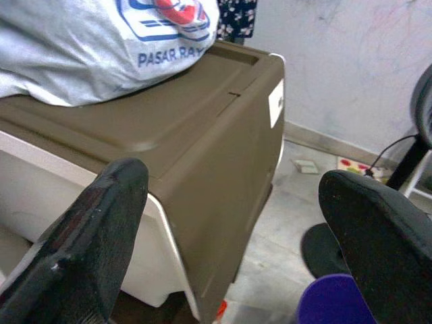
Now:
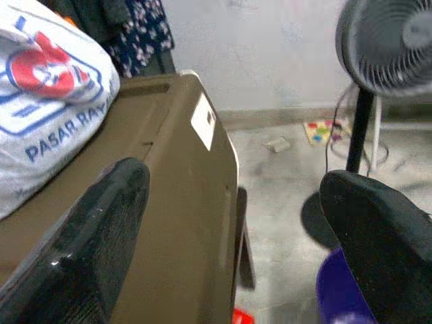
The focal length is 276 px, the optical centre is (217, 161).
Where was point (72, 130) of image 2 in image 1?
[172, 58]
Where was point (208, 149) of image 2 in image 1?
[271, 127]
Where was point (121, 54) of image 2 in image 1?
hidden
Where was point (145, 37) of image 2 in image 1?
[230, 15]
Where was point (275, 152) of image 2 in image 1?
[301, 172]
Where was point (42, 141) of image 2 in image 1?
[151, 54]
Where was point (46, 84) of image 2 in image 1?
[174, 8]
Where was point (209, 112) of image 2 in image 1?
[281, 97]
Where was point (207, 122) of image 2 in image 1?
[277, 105]
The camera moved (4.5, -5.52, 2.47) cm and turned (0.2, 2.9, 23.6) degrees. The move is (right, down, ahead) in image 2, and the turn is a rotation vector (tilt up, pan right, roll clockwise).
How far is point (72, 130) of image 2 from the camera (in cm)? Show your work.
In image 1: (172, 58)
Lens distortion: small
With the camera's turn undone = (172, 58) rotated by (-0.2, -2.9, -23.6) degrees = (120, 88)
Shift in x = 120 - 72 = 48 px
Pixels from centre = 120 - 217 = -97 px
Depth = (focal length * move right - pixels from centre * move ahead) / shift = (276 * 4.5 - (-97) * 2.47) / 48 = (1242 - (-239.59)) / 48 = 1481.59 / 48 = 30.9 cm
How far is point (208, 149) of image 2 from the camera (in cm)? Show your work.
In image 1: (271, 127)
Lens distortion: small
With the camera's turn undone = (271, 127) rotated by (-0.2, -2.9, -23.6) degrees = (239, 112)
Shift in y = 112 - 149 = -37 px
Pixels from centre = 112 - 161 = -49 px
Depth = (focal length * move down - pixels from centre * move ahead) / shift = (276 * (-5.52) - (-49) * 2.47) / (-37) = (-1523.52 - (-121.03)) / (-37) = -1402.49 / (-37) = 37.9 cm
